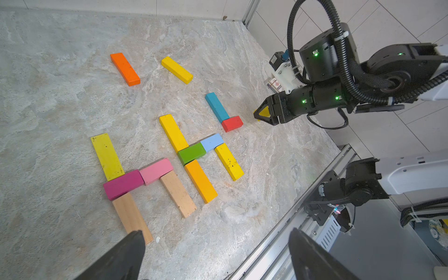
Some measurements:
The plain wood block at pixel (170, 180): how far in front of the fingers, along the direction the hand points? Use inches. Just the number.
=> 7.5
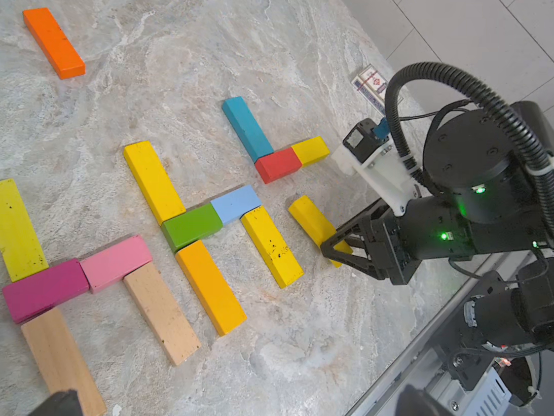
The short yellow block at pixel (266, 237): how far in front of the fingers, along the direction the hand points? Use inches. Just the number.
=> 10.6
